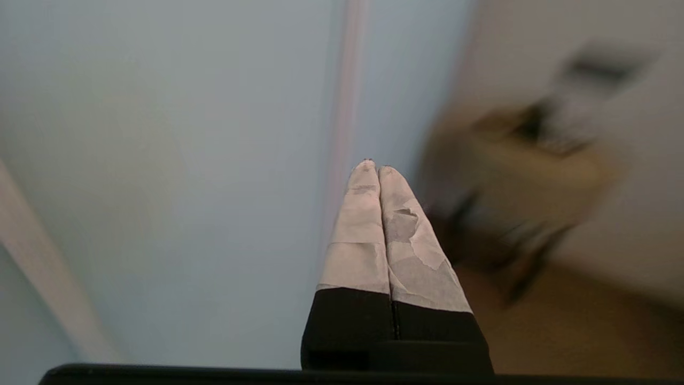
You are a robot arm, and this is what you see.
How far does the camera sit from the spot at pixel [641, 291]?
1.55 metres

